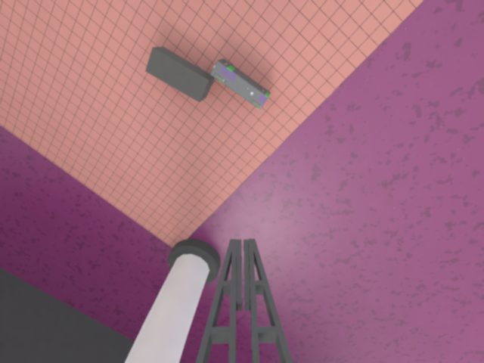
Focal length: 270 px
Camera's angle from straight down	30°
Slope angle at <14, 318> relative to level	90°
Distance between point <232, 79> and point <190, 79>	0.049 m
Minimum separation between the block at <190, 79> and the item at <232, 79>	0.006 m
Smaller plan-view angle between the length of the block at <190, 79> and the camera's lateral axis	28°
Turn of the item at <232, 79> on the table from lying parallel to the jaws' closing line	34°
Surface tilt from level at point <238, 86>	0°
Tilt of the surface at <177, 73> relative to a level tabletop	0°
